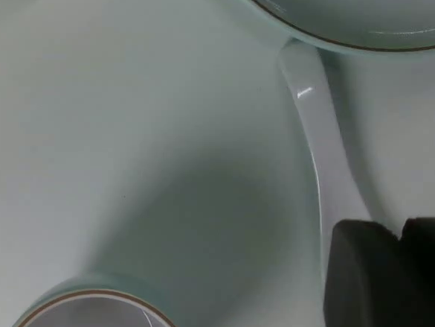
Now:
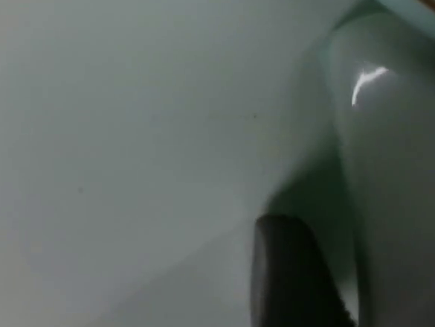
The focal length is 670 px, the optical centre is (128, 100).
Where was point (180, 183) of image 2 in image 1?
[232, 112]
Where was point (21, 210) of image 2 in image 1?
[173, 130]
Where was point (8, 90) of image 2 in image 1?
[164, 84]
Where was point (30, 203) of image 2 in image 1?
[176, 127]
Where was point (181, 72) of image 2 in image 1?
[226, 70]
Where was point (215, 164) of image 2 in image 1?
[244, 103]
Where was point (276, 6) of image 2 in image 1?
[256, 41]
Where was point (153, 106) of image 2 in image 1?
[217, 84]
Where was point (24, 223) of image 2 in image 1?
[175, 135]
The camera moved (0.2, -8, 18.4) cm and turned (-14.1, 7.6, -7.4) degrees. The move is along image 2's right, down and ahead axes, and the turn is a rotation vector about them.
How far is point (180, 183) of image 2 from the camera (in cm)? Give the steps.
In image 1: (232, 112)
Lens distortion: small
With the camera's turn undone = (232, 112) rotated by (14.1, -7.6, 7.4) degrees = (152, -47)
Parallax in y = -47 - 183 = -230 px
Pixels from centre = -47 - 100 = -147 px
Depth = (focal length × move down - pixels from centre × move ahead) / parallax = (670 × (-8) - (-147) × 18.4) / (-230) = (-5360 - (-2704.8)) / (-230) = -2655.2 / (-230) = 11.5 cm
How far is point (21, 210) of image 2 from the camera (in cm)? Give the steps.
In image 1: (173, 130)
Lens distortion: small
With the camera's turn undone = (173, 130) rotated by (14.1, -7.6, 7.4) degrees = (90, -37)
Parallax in y = -37 - 210 = -247 px
Pixels from centre = -37 - 100 = -137 px
Depth = (focal length × move down - pixels from centre × move ahead) / parallax = (670 × (-8) - (-137) × 18.4) / (-247) = (-5360 - (-2520.8)) / (-247) = -2839.2 / (-247) = 11.5 cm
